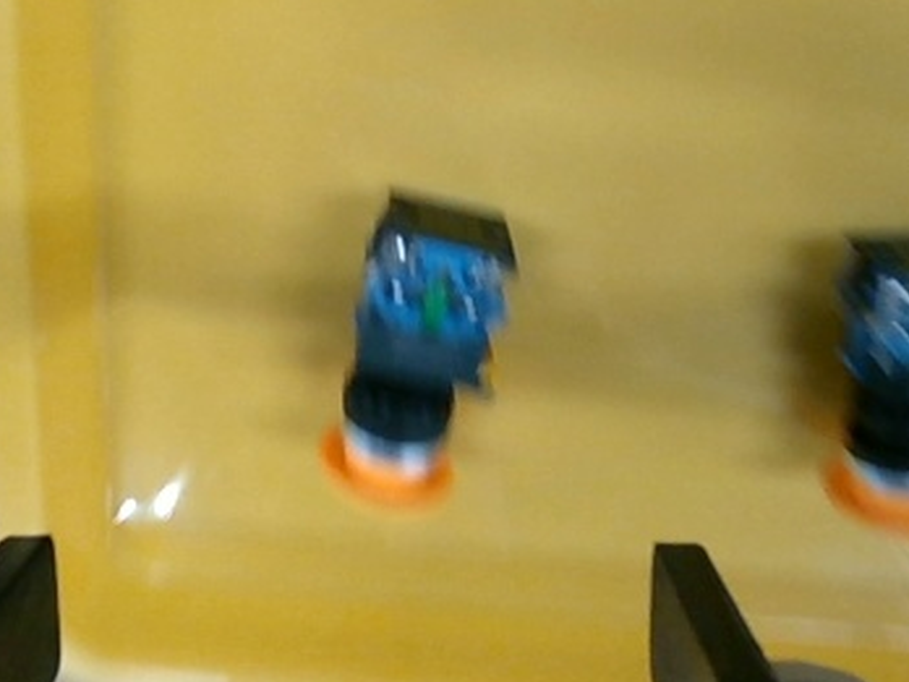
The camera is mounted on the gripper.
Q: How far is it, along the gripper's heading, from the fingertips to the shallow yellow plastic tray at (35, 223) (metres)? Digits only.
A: 0.094
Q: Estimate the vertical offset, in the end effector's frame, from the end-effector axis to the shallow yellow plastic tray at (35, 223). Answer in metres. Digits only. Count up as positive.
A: 0.043
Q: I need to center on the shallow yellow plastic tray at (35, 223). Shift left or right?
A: left
